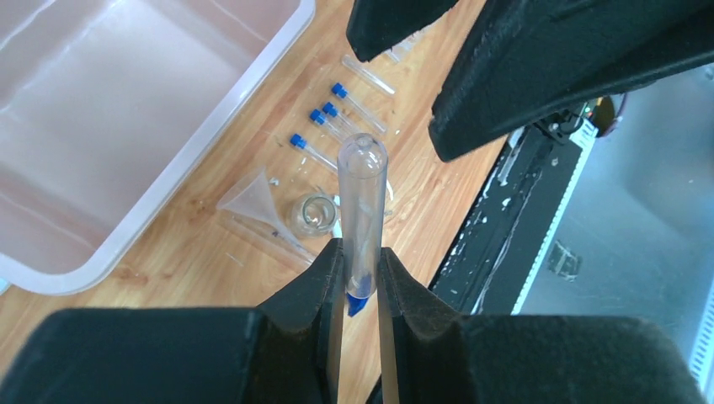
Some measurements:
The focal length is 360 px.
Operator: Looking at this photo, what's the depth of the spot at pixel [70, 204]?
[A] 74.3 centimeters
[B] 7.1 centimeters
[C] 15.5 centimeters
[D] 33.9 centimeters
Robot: D
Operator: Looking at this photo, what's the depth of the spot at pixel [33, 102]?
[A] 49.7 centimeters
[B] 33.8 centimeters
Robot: B
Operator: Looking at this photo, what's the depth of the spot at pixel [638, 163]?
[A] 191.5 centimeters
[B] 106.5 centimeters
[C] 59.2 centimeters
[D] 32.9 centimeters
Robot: C
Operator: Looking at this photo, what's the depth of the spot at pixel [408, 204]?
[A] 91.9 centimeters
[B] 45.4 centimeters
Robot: B
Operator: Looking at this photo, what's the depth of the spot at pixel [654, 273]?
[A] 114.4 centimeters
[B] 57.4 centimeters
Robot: B
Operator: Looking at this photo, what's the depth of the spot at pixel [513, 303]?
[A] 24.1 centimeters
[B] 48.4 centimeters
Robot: B
